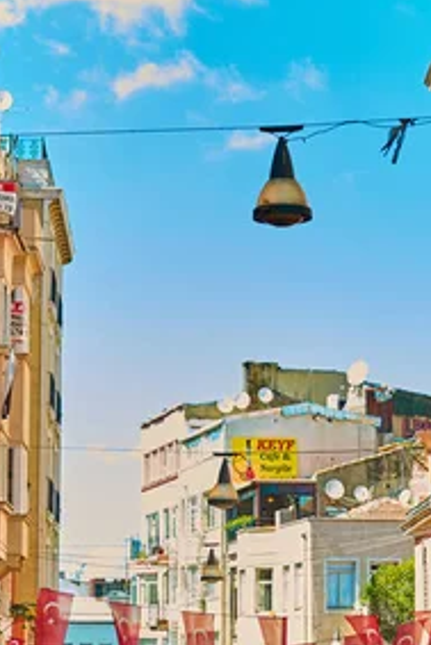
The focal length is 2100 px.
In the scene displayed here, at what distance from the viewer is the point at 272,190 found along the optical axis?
20756 millimetres

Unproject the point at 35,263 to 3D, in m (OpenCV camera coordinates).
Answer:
(-4.74, -1.56, 55.29)

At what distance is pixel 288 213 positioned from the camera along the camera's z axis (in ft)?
68.2

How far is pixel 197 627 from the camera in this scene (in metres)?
54.6

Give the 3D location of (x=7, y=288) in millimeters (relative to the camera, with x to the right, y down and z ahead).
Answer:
(-4272, -705, 43221)

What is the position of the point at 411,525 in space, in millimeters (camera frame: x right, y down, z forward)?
(4722, 4881, 50435)

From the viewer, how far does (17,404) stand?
48.6 m

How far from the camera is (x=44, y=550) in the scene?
65.2 metres

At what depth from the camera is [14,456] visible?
43378mm

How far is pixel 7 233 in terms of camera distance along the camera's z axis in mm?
43042

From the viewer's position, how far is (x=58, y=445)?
70.1 m

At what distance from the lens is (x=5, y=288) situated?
4297 cm
